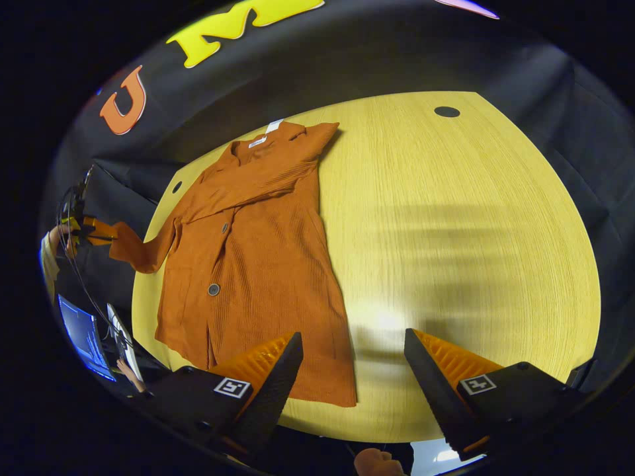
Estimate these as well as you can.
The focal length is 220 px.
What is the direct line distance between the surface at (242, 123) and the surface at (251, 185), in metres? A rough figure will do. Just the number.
0.33

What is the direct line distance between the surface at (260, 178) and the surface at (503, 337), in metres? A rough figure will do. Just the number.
0.47

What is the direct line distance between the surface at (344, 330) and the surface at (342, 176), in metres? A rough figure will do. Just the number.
0.26

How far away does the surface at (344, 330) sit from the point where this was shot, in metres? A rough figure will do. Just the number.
0.22

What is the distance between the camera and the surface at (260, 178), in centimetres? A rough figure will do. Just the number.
38

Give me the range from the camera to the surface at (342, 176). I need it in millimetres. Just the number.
333

